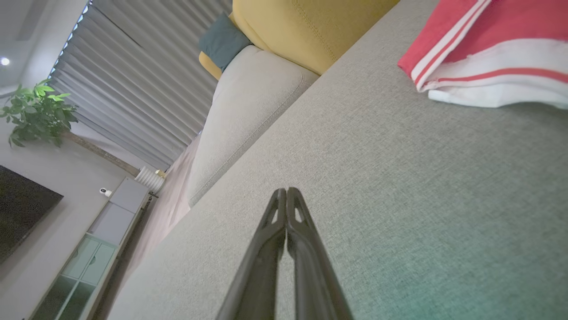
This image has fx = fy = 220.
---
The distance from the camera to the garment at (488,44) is 0.4ft.
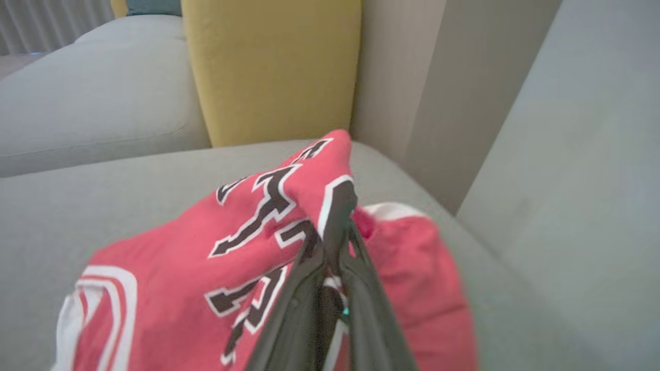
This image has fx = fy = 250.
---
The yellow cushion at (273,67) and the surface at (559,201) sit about 1.8ft from each other.
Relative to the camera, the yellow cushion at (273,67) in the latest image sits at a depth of 1.4ft.
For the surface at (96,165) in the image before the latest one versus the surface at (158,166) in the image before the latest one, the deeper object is the surface at (158,166) in the image before the latest one.
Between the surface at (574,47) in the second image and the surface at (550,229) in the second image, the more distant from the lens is the surface at (550,229) in the second image.
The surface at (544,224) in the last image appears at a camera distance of 1.5ft.
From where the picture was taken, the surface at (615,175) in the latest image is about 1.2ft away.
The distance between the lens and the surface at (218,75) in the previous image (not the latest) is 8.4ft.
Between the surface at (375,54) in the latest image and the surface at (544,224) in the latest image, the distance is 1.5ft.
